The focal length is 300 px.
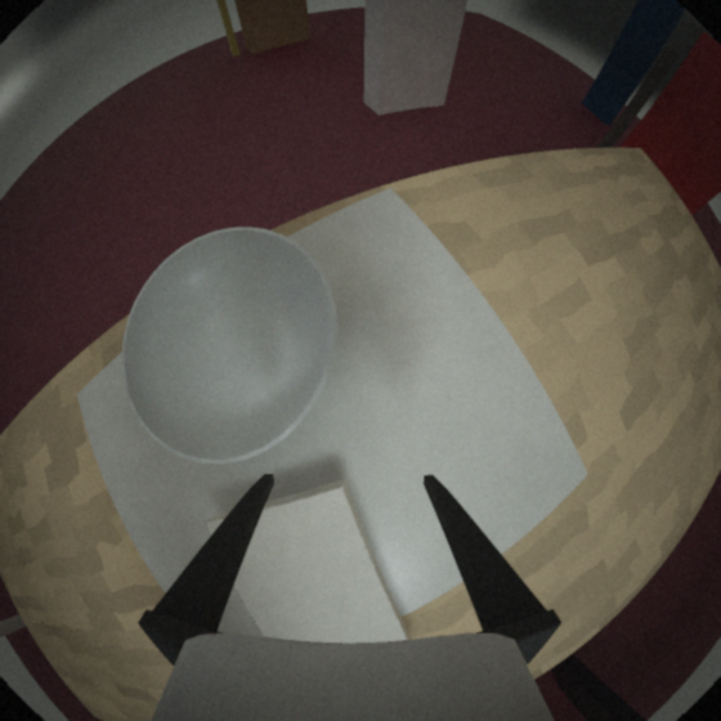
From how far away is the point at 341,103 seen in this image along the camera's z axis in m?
1.20

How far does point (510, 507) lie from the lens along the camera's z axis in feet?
0.67

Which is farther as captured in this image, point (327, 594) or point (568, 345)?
point (568, 345)

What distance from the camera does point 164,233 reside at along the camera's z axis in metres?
1.02

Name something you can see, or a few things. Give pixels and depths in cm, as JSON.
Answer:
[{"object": "box", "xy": [316, 572], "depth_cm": 16.9}, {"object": "bowl", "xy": [229, 345], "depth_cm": 22.6}]

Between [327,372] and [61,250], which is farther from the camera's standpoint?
[61,250]

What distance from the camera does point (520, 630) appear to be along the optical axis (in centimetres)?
4.2

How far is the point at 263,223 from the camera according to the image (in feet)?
3.34

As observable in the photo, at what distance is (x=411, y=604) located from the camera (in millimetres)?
186

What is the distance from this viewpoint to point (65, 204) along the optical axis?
1.14 m

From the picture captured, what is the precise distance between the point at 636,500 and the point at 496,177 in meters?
0.40

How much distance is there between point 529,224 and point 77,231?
2.10m

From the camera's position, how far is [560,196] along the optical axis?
0.27m

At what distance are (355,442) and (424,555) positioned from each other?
0.357 ft

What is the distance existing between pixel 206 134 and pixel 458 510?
6.320 ft

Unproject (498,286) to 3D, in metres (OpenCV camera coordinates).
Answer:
(0.124, -0.067, 0.243)

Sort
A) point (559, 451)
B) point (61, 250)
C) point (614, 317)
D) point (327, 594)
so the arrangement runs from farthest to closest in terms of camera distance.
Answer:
point (61, 250) → point (614, 317) → point (559, 451) → point (327, 594)

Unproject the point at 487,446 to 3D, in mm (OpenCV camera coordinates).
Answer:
(100, 68, 214)
